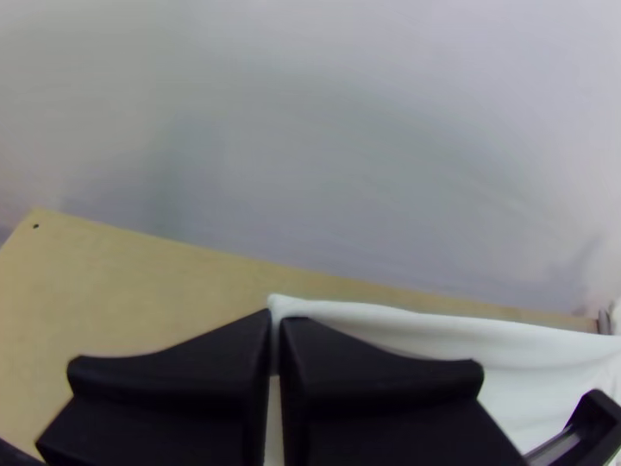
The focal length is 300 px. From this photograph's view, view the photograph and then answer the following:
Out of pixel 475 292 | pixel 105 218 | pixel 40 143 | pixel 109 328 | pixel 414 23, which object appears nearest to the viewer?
pixel 109 328

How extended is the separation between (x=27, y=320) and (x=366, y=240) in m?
0.363

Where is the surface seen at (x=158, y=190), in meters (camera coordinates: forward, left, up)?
(0.311, 0.175, 0.051)

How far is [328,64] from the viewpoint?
0.781 ft

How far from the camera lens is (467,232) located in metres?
0.363

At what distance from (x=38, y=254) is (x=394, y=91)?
363mm

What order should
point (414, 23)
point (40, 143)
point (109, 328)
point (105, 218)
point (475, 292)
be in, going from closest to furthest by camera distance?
1. point (109, 328)
2. point (414, 23)
3. point (40, 143)
4. point (105, 218)
5. point (475, 292)

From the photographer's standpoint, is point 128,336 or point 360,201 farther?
point 360,201

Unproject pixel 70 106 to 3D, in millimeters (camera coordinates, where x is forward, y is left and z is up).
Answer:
(223, 255, 142)

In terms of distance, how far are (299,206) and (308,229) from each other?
0.106 ft

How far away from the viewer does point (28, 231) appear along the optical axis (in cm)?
18.9

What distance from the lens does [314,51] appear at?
229 millimetres

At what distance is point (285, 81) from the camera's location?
247 millimetres

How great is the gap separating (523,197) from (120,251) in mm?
475

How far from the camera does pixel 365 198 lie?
331mm

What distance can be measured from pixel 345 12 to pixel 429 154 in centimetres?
17.0

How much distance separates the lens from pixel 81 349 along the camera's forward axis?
5.73 inches

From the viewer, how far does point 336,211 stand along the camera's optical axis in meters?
0.340

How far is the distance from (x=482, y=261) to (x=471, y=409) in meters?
0.424

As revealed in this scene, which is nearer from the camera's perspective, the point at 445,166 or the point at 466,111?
the point at 466,111

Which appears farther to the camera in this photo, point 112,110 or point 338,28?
point 112,110

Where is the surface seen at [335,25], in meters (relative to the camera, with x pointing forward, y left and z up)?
(0.212, -0.028, 0.179)

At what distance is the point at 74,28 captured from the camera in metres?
0.168
